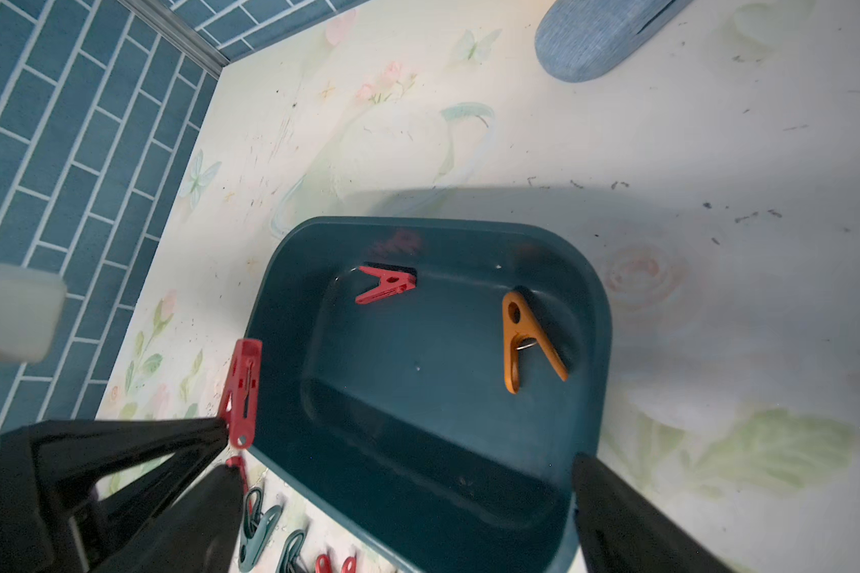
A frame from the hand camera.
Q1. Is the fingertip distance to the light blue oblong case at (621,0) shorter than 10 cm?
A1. No.

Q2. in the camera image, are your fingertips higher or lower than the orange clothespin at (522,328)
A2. Lower.

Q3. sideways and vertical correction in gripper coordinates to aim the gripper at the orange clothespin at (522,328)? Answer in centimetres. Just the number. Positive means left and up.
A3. -7.6, -3.2

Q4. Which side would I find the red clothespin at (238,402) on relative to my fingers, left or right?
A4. left

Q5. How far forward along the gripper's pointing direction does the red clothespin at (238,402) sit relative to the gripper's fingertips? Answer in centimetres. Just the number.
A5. 7.3

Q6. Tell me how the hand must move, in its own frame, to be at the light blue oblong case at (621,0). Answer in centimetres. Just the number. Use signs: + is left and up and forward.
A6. -13.9, 13.8, 20.4

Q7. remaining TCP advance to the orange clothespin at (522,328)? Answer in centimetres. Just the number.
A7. 11.5

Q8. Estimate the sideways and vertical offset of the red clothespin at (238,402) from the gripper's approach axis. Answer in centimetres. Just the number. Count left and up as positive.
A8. 8.6, -4.9

